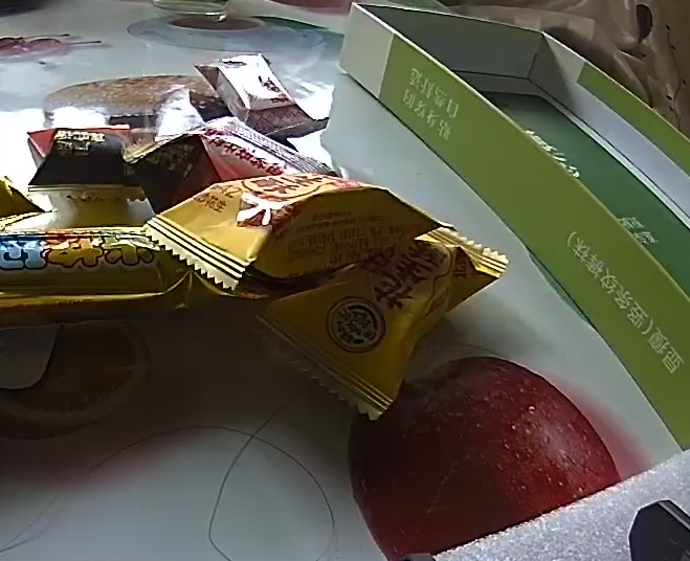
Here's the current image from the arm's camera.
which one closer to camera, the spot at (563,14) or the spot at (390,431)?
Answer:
the spot at (390,431)
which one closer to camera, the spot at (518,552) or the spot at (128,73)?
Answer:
the spot at (518,552)
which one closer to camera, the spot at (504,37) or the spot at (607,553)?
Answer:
the spot at (607,553)
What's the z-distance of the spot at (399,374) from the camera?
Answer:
0.155 m
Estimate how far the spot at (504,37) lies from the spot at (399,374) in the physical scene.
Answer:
0.280 m
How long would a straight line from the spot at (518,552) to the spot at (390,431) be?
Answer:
0.043 m
